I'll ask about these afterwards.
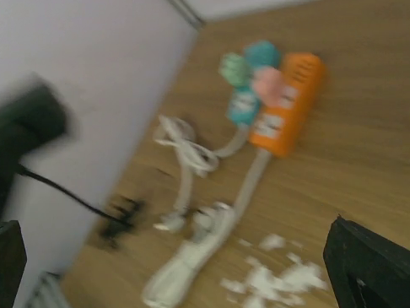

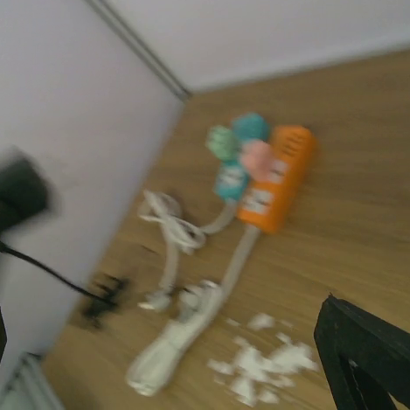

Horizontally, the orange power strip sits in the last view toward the right.
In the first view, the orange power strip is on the right.
